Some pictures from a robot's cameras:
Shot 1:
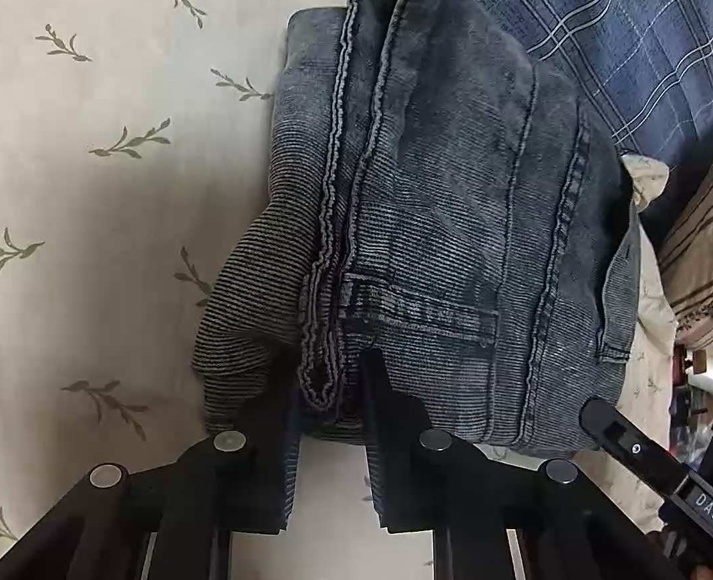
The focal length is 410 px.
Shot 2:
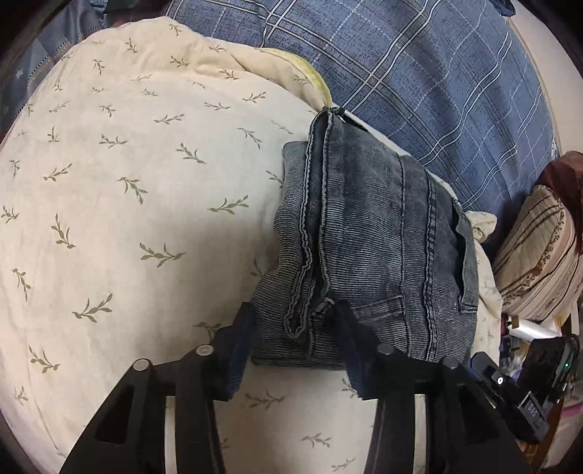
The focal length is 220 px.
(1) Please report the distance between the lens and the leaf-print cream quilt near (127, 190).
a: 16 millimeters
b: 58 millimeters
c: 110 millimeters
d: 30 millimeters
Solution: c
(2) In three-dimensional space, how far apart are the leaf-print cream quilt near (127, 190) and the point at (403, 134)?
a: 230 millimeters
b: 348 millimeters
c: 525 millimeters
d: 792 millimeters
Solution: b
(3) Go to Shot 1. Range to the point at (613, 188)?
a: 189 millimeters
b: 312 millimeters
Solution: a
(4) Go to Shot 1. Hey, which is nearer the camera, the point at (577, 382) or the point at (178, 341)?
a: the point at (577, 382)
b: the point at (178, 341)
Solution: b
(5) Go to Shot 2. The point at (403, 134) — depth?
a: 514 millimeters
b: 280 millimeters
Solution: b
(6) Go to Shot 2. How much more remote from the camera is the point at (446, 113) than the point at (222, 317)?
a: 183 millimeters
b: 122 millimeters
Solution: b
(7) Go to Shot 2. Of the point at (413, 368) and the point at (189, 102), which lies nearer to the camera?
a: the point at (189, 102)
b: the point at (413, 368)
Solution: b
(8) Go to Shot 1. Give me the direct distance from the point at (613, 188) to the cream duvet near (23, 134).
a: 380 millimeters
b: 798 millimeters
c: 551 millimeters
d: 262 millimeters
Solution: d
